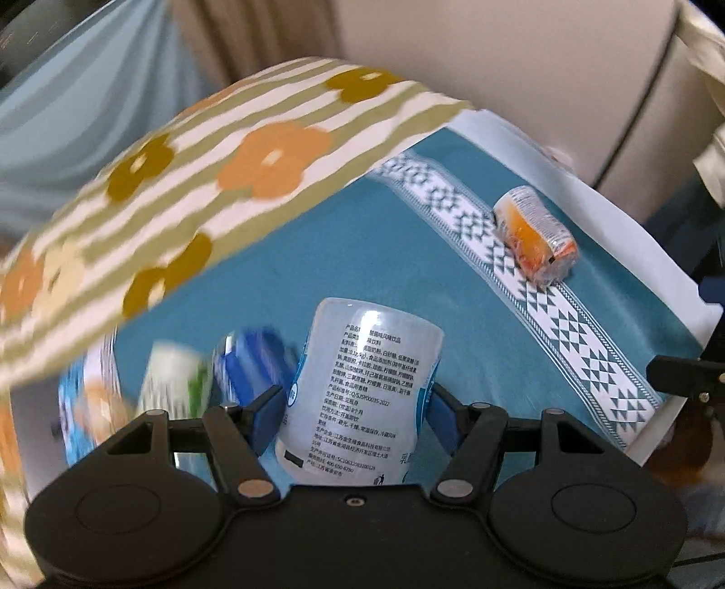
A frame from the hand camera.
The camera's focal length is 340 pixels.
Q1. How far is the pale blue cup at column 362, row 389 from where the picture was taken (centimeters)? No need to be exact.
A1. 11 centimetres.

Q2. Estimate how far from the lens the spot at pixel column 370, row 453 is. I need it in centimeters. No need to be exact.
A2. 11 centimetres.

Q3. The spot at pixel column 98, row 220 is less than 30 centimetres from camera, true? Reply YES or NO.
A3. NO.

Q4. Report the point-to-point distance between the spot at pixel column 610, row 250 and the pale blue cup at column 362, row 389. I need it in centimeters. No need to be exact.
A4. 29 centimetres.

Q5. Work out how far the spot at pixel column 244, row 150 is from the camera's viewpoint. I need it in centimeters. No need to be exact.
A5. 72 centimetres.

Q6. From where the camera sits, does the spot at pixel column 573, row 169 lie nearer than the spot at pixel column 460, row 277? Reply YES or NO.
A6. NO.

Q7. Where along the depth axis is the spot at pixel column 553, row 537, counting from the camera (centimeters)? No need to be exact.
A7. 4 centimetres.

